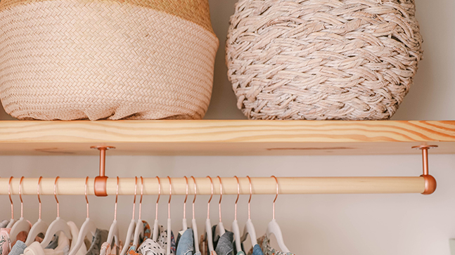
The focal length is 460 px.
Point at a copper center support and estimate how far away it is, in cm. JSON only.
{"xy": [101, 173], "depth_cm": 86.9}
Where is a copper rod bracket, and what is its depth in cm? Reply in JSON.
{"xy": [426, 173], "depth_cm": 91.1}
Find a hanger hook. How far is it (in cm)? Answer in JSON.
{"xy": [220, 196], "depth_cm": 88.3}
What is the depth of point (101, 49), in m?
0.751
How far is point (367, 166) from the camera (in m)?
1.126
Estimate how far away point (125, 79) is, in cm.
76.1
